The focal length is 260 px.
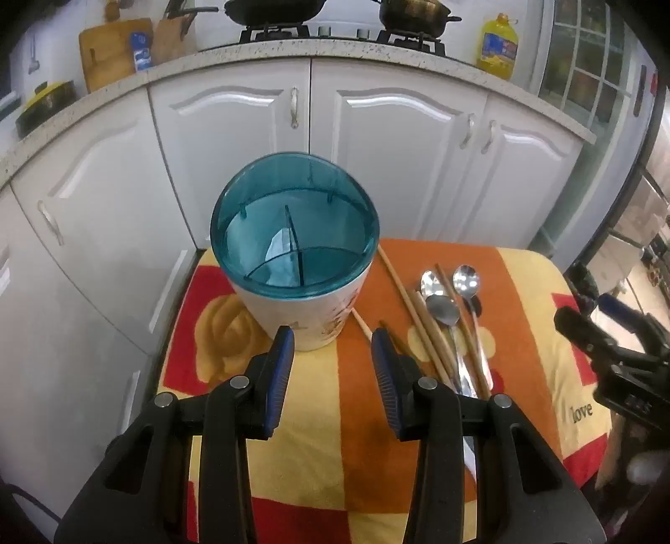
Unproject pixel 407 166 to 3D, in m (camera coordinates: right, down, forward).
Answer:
(0.206, -0.292, 0.640)

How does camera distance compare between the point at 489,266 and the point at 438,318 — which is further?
the point at 489,266

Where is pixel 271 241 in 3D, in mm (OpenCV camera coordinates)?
(-51, -27, 214)

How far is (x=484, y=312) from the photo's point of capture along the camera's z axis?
0.903 ft

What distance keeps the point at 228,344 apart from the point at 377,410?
158 mm

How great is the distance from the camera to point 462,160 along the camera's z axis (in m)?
0.602

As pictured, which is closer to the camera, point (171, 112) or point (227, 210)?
point (227, 210)

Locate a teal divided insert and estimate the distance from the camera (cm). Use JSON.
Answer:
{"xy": [295, 268], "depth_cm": 18.8}

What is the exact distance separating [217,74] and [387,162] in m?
0.501

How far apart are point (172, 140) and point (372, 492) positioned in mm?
848

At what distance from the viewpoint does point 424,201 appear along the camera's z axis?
2.380 feet

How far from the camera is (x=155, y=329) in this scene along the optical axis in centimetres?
64.5

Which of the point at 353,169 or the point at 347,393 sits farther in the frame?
the point at 353,169

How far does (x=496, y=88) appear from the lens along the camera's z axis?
403 mm

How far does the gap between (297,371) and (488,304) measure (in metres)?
0.242

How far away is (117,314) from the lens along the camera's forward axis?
471 millimetres

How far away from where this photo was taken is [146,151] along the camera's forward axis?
512 mm

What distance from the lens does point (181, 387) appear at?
0.667 ft
